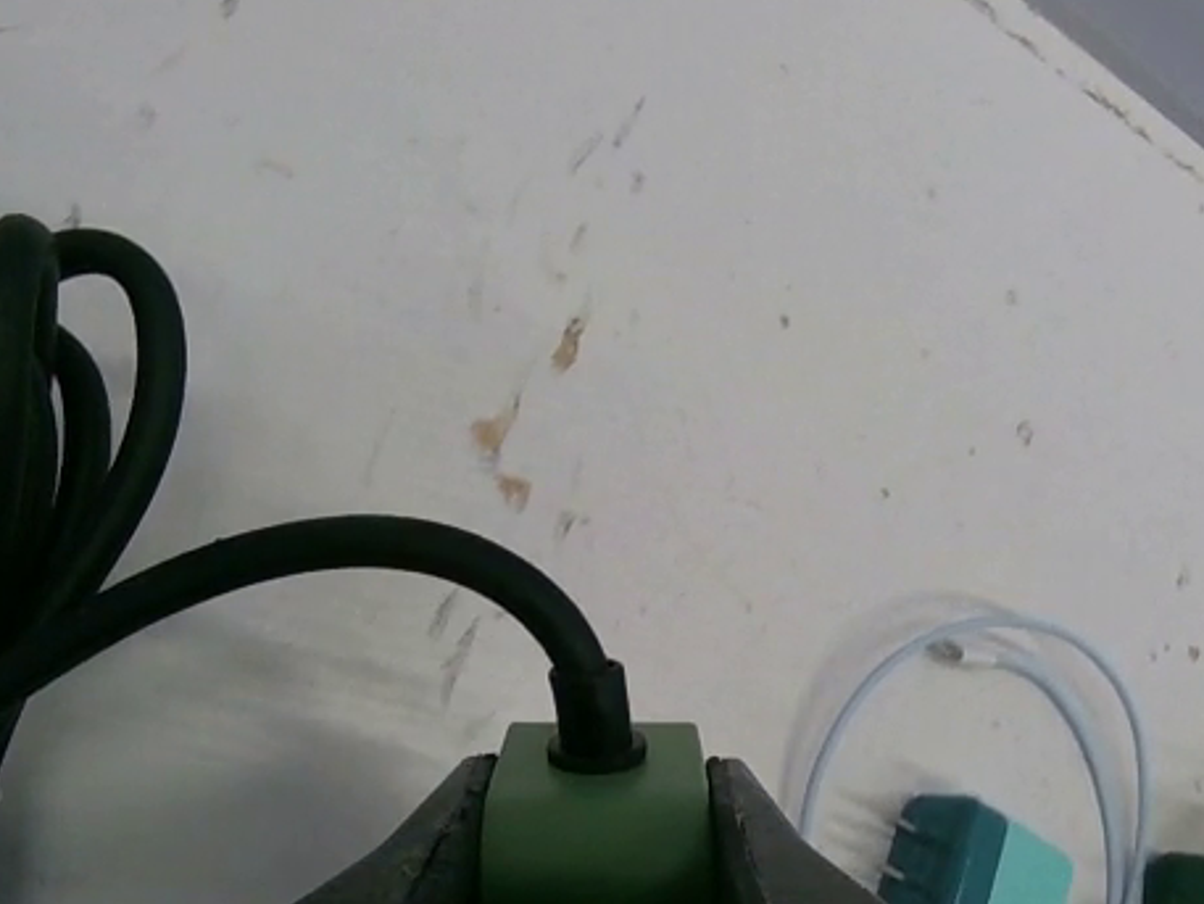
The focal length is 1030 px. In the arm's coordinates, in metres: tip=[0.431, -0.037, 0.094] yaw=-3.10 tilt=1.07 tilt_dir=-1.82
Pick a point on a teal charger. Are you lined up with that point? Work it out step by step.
Teal charger: at (970, 876)
Spot straight below the gripper: (610, 771)
Error right in the image ≈ 0.133 m
Error up in the image ≈ -0.027 m
Image right, in the arm's axes = (cos(yaw), sin(yaw)) = (cos(-3.10), sin(-3.10)) = (-0.999, -0.042)
Image up, in the arm's axes = (-sin(yaw), cos(yaw)) = (0.042, -0.999)
Move = error right × image right + error up × image up = 0.133 × (-0.999, -0.042) + (-0.027) × (0.042, -0.999) = (-0.134, 0.021) m
Goal = tip + move = (0.431, -0.037) + (-0.134, 0.021) = (0.297, -0.016) m
Distance to move = √((-0.134)² + 0.021²) = 0.136 m
Lined up (within 0.02 m)? 0.136 ≥ 0.02, so no
